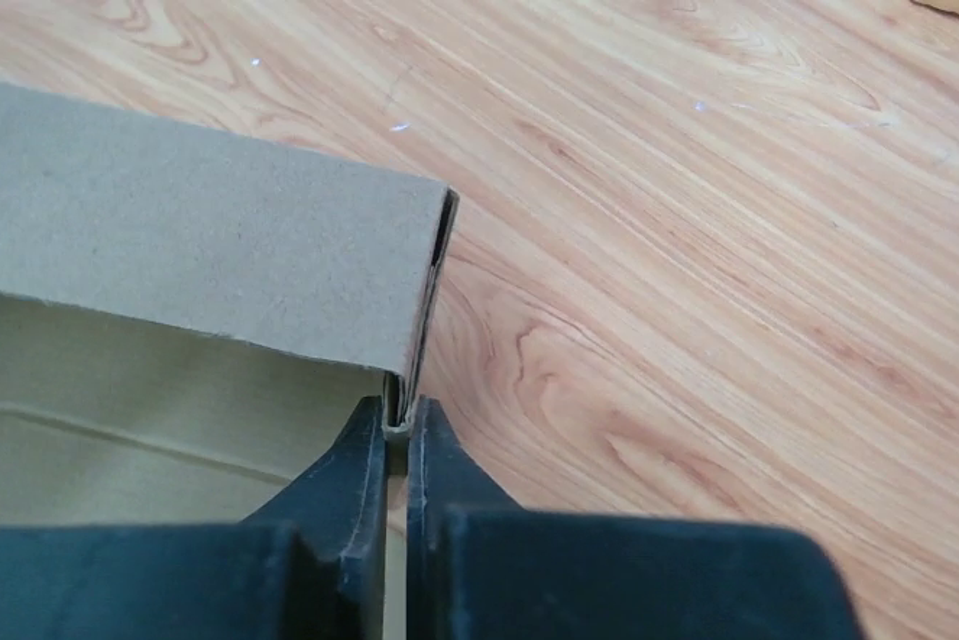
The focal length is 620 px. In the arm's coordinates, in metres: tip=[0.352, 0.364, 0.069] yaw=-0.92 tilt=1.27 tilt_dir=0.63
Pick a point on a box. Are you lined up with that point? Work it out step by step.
Box: at (113, 293)
Going straight down, the gripper lands at: (369, 418)
Gap right in the image ≈ -0.049 m
Gap up in the image ≈ 0.012 m
Image right, in the arm's axes = (cos(yaw), sin(yaw)) = (cos(-0.92), sin(-0.92)) = (0.606, -0.796)
Image up, in the arm's axes = (-sin(yaw), cos(yaw)) = (0.796, 0.606)
Move = gap right · image right + gap up · image up = -0.049 · (0.606, -0.796) + 0.012 · (0.796, 0.606) = (-0.020, 0.046) m
Target = tip + move = (0.352, 0.364) + (-0.020, 0.046) = (0.332, 0.410) m
Distance to move = √((-0.020)² + 0.046²) = 0.050 m
Lined up (within 0.02 m)? 0.050 ≥ 0.02, so no
